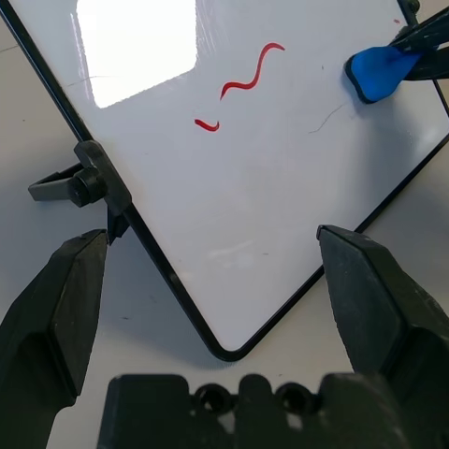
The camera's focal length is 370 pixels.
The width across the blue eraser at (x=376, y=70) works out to 1.6 cm.
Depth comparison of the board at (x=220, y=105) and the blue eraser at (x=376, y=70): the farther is the blue eraser.
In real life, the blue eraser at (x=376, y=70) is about 2.3 cm long.
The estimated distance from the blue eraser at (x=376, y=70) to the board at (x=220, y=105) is 6.4 cm.
